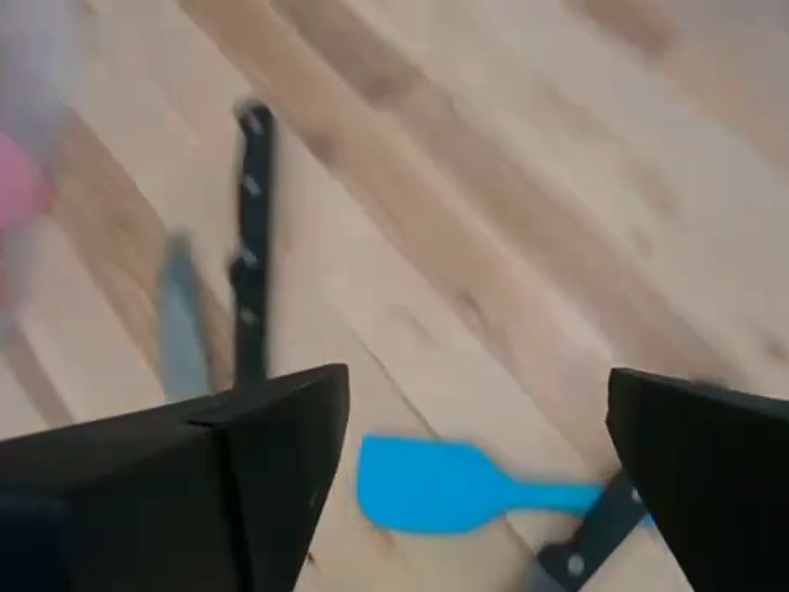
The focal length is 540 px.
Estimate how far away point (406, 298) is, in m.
0.270
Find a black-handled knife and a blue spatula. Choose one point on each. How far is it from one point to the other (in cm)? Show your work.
Black-handled knife: at (567, 561), depth ≈ 22.0 cm
Blue spatula: at (436, 490), depth ≈ 23.6 cm
Gap across the image ≈ 5.9 cm
Depth gap = 23.6 - 22.0 = 1.6 cm
Distance = √(gap across the image² + depth gap²) = √(5.9² + 1.6²) = 6.1 cm
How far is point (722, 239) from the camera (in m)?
0.265
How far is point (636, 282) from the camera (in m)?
0.263
